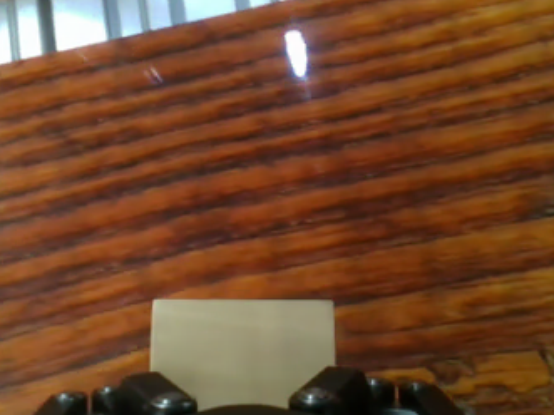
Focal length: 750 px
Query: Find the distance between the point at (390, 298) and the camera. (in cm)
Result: 41.9 cm
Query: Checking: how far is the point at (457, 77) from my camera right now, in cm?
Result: 43.7 cm
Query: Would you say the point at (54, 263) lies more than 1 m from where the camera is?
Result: no
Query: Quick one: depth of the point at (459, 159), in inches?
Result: 16.9 in
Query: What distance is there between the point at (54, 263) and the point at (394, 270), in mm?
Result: 190 mm
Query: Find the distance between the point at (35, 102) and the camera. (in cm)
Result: 44.1 cm
